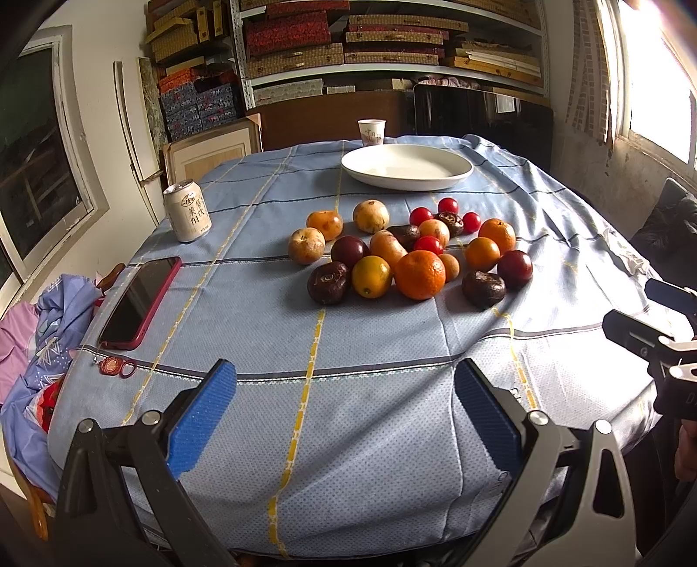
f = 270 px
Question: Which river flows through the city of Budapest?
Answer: The Danube flows through Budapest.

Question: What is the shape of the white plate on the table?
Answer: The white plate has a rounded, oval appearance.

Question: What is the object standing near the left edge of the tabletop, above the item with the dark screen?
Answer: It is a beverage can.

Question: Which one's nearer, the blue cloth at x=392, y=436 or pixel x=375, y=105?
Answer: the blue cloth at x=392, y=436

Question: how far pixel x=381, y=235 from the blue cloth at x=392, y=436
[mm]
Answer: 184 mm

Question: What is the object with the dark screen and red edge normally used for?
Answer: Making calls and sending messages.

